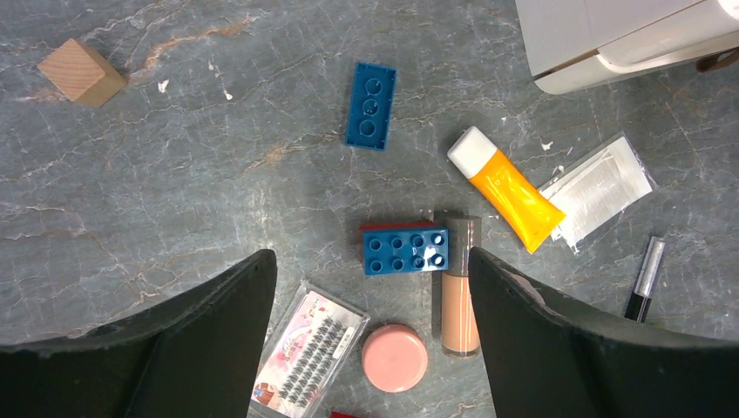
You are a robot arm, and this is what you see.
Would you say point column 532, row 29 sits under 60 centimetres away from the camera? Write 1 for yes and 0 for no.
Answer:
1
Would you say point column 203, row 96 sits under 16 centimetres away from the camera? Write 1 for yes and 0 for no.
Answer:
0
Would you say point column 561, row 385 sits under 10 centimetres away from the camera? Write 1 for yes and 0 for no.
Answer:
1
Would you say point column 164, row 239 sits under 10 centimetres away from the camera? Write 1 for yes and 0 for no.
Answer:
0
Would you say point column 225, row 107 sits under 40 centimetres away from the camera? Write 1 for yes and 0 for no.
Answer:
1
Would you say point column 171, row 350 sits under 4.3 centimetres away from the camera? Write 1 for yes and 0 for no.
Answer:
0
